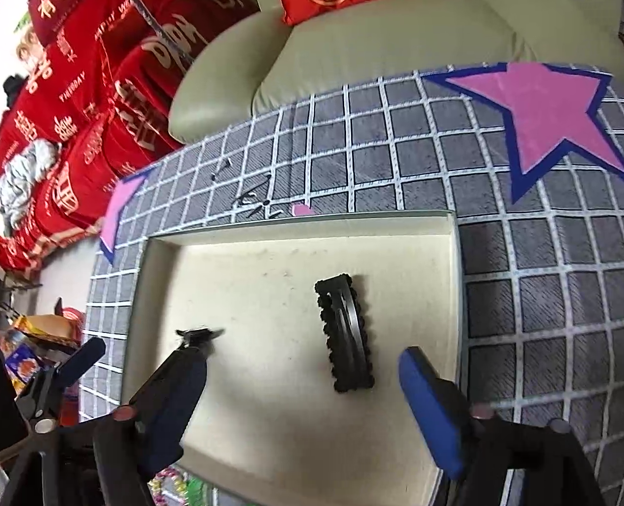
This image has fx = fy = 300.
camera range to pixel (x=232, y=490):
163 millimeters
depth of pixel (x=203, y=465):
197 millimeters
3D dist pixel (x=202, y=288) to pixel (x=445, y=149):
251 millimeters
